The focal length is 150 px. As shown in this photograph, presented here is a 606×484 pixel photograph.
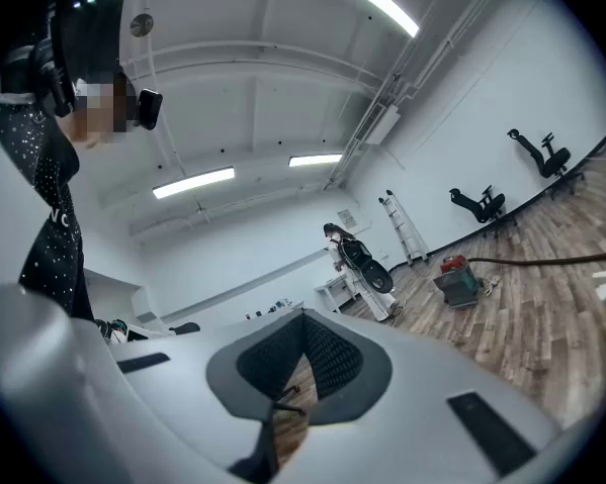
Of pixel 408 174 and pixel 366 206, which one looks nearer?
pixel 408 174

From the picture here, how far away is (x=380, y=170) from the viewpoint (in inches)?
142.49

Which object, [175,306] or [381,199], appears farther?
[381,199]

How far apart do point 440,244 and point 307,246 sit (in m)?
3.27

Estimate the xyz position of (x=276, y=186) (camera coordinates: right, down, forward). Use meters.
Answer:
(-0.647, -1.370, 3.606)

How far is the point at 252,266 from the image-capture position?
127.91 inches

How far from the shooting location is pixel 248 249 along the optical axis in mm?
3349

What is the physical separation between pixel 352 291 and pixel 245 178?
3.71 m

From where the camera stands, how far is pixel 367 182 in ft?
13.54

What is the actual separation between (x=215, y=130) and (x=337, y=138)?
2.75 meters

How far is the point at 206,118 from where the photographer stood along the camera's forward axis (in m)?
1.69

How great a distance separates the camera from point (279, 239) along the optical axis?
3635mm

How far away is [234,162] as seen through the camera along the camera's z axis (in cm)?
240.1

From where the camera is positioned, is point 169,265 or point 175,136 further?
point 169,265

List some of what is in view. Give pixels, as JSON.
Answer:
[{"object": "vacuum cleaner", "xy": [457, 281]}]

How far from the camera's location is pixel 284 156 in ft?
9.12

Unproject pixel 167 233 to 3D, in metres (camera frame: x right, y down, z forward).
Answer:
(-3.164, -0.180, 2.885)

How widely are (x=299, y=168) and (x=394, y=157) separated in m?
2.37
